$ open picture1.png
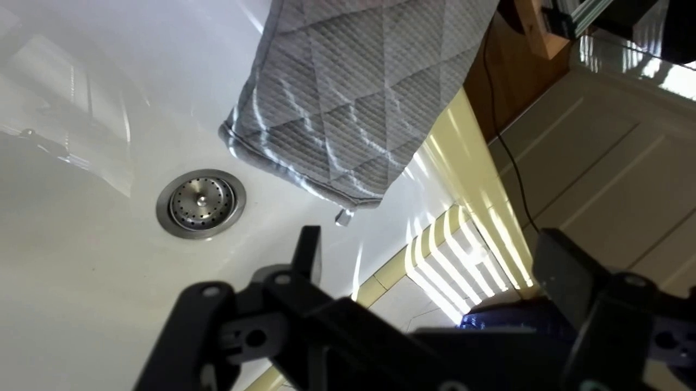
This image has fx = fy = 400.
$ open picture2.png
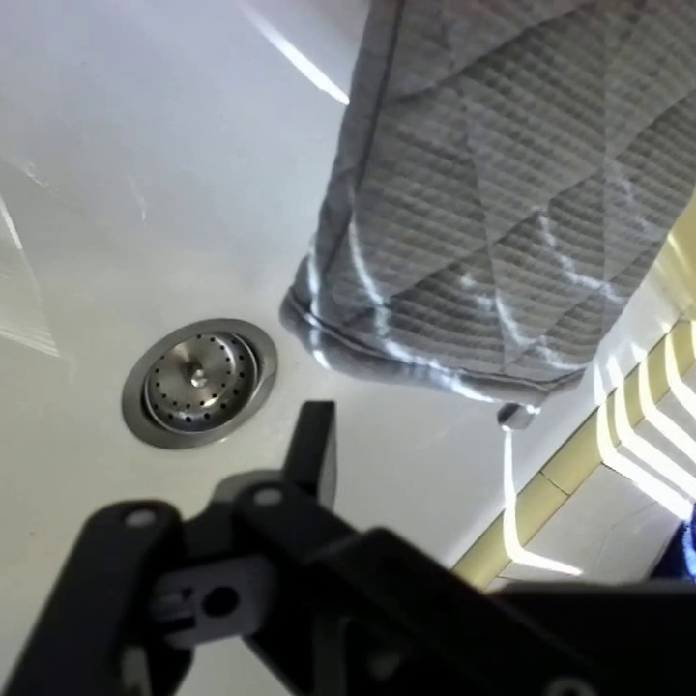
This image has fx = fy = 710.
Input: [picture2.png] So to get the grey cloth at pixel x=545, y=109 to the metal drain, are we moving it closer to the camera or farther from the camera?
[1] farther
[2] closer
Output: 1
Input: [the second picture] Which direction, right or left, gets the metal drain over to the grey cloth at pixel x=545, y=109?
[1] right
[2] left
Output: 1
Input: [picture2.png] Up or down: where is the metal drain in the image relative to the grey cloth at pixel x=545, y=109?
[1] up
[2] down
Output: 2
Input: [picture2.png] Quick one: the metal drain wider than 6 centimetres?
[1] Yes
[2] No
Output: 1
